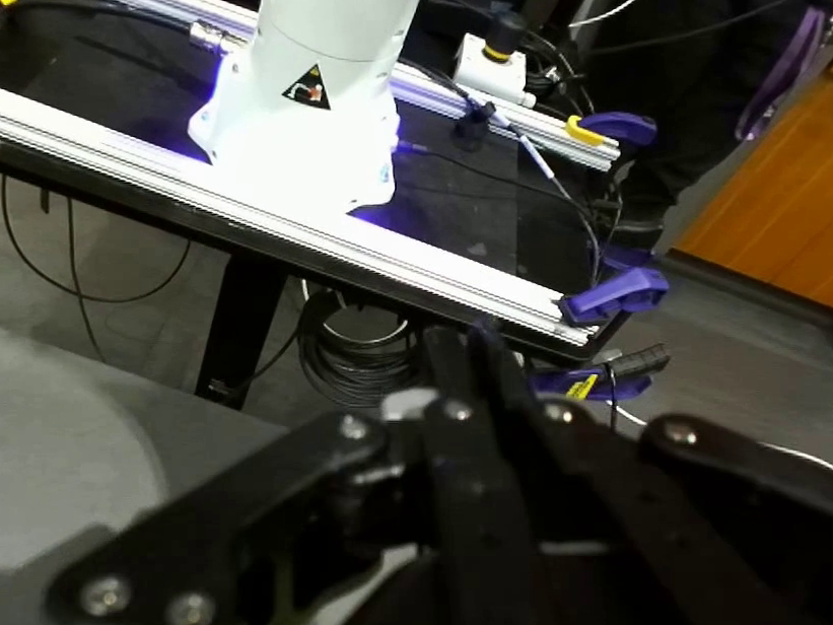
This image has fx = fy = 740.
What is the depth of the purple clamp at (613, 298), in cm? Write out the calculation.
True size ≈ 8.1 cm
Opposite edges: (563, 315), (665, 281)
Apparent size = √((665 - 563)² + (315 - 281)²) = 108 px
Distance from the camera = focal length × true size / apparent size = 740 × 8.1 / 108 = 55.5 cm
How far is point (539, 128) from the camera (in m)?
0.76
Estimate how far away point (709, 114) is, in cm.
153.8
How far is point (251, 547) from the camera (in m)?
0.09
